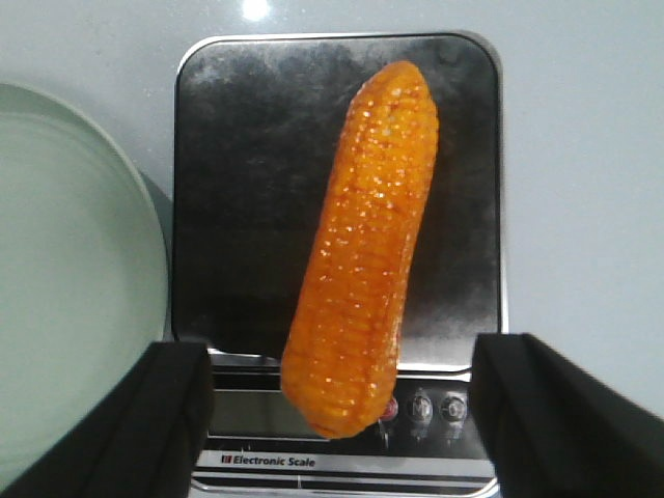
**Compared to 48 mm, is the corn at (x=339, y=358) wider?
[a] Yes
[b] No**
[b] No

**What's the physical length of the corn at (x=339, y=358)?
[a] 131 mm
[b] 285 mm**
[a] 131 mm

**Between the scale at (x=261, y=103) and the plate at (x=84, y=275), which is at greater depth?
[a] the plate
[b] the scale**
[a] the plate

**Depth of the corn at (x=339, y=358) from the viewer?
[a] 167 mm
[b] 287 mm**
[a] 167 mm

